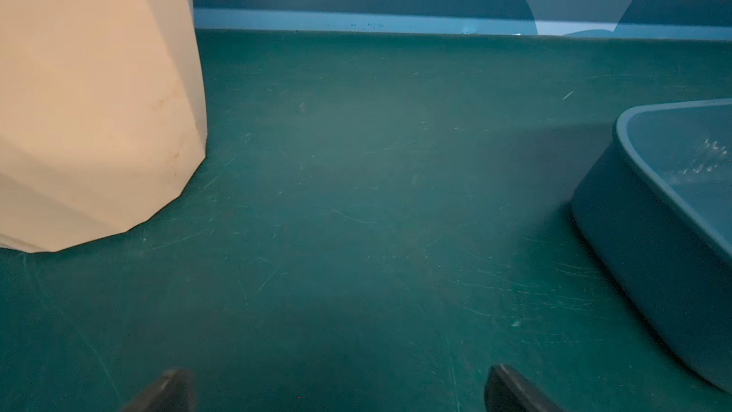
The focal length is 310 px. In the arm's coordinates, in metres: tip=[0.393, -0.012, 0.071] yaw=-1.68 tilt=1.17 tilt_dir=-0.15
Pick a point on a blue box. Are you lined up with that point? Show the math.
Blue box: pixel (669, 270)
Where the gripper would land if lowered vertically: (329, 398)
Error right in the image ≈ 0.161 m
Error up in the image ≈ 0.044 m
Image right, in the arm's axes = (cos(yaw), sin(yaw)) = (cos(-1.68), sin(-1.68)) = (-0.109, -0.994)
Image up, in the arm's axes = (-sin(yaw), cos(yaw)) = (0.994, -0.109)
Move = error right · image right + error up · image up = 0.161 · (-0.109, -0.994) + 0.044 · (0.994, -0.109) = (0.026, -0.165) m
Target = tip + move = (0.393, -0.012) + (0.026, -0.165) = (0.419, -0.177) m
Distance to move = √(0.026² + (-0.165)²) = 0.167 m
Lined up (within 0.02 m)? 0.167 ≥ 0.02, so no
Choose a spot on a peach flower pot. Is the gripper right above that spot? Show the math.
Peach flower pot: pixel (45, 64)
Where the gripper would land if lowered vertically: (329, 398)
Error right in the image ≈ -0.103 m
Error up in the image ≈ 0.074 m
Image right, in the arm's axes = (cos(yaw), sin(yaw)) = (cos(-1.68), sin(-1.68)) = (-0.109, -0.994)
Image up, in the arm's axes = (-sin(yaw), cos(yaw)) = (0.994, -0.109)
Move = error right · image right + error up · image up = -0.103 · (-0.109, -0.994) + 0.074 · (0.994, -0.109) = (0.085, 0.094) m
Target = tip + move = (0.393, -0.012) + (0.085, 0.094) = (0.478, 0.082) m
Distance to move = √(0.085² + 0.094²) = 0.127 m
Lined up (within 0.02 m)? 0.127 ≥ 0.02, so no
